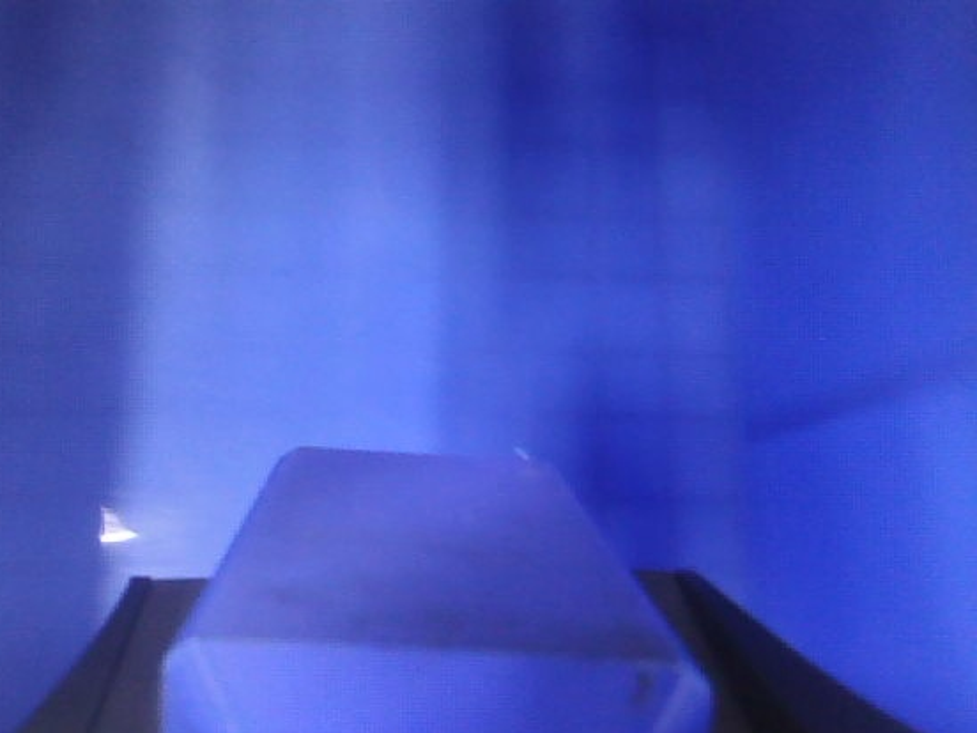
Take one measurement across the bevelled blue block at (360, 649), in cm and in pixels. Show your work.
Physical size ≈ 4.2 cm
Endpoints: (172, 649), (678, 649)
Size in the image = 678 - 172 = 506 px
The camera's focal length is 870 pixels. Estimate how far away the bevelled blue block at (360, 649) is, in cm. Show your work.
Distance = focal length * physical size / size in the image = 870 * 4.2 / 506 = 7.2 cm
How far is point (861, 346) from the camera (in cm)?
29.6
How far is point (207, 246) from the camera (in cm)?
37.0
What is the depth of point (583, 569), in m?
0.09
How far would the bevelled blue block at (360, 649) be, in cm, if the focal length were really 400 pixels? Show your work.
Distance = focal length * physical size / size in the image = 400 * 4.2 / 506 = 3.3 cm
